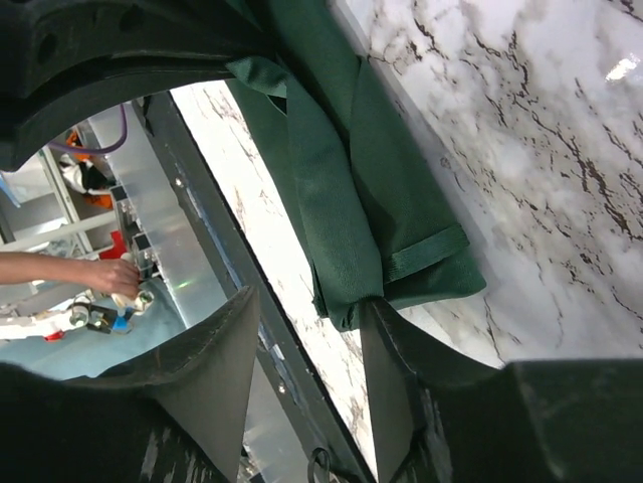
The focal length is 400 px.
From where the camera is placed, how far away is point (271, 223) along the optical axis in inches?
10.80

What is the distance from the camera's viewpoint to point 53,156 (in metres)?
1.94

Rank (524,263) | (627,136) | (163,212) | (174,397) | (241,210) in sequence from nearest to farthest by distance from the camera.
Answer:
(174,397) < (627,136) < (524,263) < (241,210) < (163,212)

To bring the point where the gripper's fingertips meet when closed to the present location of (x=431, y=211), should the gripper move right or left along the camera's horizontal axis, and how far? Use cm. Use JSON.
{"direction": "right", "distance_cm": 4.2}

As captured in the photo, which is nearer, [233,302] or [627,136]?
[627,136]

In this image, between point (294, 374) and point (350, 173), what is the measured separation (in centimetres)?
27.3

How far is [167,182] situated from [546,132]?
453 mm

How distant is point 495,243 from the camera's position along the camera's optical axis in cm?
13.0

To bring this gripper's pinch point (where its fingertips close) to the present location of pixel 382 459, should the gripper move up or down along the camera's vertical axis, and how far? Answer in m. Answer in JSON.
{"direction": "down", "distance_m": 0.034}

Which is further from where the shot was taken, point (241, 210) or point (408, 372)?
point (241, 210)

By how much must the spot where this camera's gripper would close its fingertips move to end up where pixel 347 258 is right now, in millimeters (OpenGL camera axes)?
(14, 15, 12)

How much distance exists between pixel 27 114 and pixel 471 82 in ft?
0.40

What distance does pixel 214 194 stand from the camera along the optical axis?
1.189 feet

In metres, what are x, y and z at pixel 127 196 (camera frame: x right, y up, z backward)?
(-0.413, 0.098, -0.821)

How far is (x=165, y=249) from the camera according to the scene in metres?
0.68

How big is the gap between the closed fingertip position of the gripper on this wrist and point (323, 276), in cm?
1.1

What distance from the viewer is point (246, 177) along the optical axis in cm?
28.0

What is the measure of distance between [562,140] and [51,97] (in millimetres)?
139

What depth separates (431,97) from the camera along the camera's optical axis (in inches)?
5.06

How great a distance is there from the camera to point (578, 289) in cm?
11.2

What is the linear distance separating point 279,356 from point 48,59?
325 millimetres

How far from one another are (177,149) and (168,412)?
14.71 inches

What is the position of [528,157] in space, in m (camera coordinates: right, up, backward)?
(0.057, 0.024, -0.110)

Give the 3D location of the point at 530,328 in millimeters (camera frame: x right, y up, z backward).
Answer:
(69, -28, -131)

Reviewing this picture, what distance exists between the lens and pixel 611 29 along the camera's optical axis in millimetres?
85

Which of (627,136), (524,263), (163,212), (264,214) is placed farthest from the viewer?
(163,212)

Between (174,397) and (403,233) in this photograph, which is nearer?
(174,397)
